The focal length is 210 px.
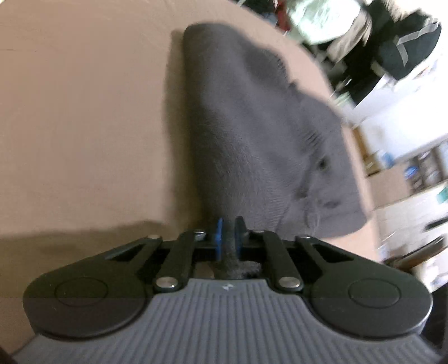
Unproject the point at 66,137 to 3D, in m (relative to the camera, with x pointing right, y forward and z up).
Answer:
(-0.143, 0.139, 0.039)

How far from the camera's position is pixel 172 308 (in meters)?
0.053

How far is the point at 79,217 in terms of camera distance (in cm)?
13.1

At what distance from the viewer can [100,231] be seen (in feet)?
0.451

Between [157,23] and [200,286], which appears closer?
[200,286]

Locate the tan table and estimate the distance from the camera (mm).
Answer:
(84, 125), 152 mm

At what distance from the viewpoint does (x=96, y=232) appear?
0.136 m

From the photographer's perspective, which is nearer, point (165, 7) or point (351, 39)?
point (165, 7)

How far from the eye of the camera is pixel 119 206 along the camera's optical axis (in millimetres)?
155

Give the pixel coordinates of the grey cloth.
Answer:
[252, 134]

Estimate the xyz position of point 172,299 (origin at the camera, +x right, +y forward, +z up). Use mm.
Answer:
(-18, 56, -37)

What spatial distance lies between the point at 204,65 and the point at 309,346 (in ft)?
0.829

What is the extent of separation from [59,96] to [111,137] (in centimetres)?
7.6

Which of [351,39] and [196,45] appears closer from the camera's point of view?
[196,45]

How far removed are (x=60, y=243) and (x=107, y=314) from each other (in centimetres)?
11.5

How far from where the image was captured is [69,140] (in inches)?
5.51

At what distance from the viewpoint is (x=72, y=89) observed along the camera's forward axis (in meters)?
0.149

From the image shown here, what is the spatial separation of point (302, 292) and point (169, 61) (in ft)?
0.910

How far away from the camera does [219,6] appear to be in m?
0.375
